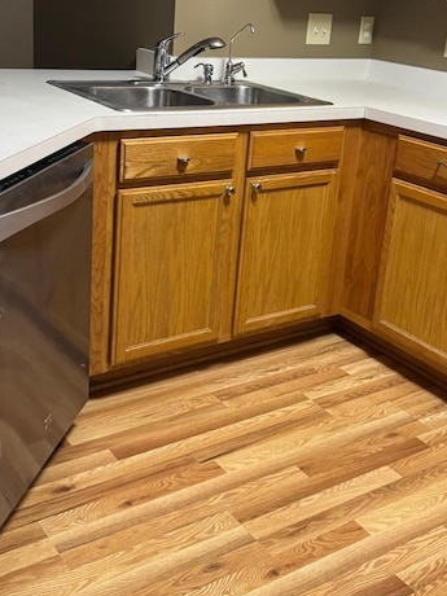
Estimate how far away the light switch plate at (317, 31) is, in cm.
333.0
